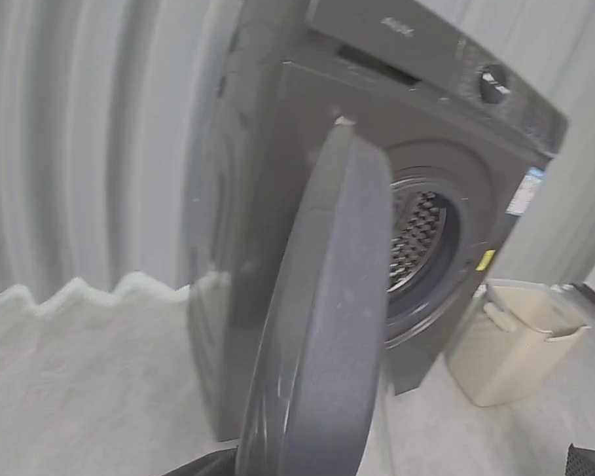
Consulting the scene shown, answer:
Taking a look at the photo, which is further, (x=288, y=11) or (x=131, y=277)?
(x=131, y=277)

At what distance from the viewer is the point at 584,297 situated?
2.016 m

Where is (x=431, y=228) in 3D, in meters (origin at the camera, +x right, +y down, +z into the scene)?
(0.282, -0.024, 0.694)

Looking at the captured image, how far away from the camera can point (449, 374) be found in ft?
3.277

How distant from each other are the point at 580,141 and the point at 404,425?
4.985 ft

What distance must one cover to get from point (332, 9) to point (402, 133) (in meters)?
0.185

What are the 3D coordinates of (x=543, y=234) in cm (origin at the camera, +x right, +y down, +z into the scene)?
(131.1, -5.6, 152.8)

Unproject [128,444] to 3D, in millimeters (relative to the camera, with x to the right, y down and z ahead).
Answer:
(-378, 407, 629)

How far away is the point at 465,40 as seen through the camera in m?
0.394

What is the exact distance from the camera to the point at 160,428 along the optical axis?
0.678 metres

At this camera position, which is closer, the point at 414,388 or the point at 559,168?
the point at 414,388

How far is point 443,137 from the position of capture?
1.532 feet

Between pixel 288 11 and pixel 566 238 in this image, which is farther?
pixel 566 238

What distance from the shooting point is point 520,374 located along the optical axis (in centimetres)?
81.4

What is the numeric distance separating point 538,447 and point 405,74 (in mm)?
1102

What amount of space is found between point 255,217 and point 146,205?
0.626 m

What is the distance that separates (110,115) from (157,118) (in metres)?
0.112

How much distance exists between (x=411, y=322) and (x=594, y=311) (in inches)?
87.07

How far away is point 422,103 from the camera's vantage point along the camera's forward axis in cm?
42.2

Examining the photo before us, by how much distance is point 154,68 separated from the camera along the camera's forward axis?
31.00 inches

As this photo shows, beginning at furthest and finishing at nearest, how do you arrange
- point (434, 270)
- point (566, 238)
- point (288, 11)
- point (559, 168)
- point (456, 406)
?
point (566, 238) → point (559, 168) → point (456, 406) → point (434, 270) → point (288, 11)

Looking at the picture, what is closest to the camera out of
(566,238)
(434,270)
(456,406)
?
(434,270)

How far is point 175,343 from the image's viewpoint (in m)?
0.908
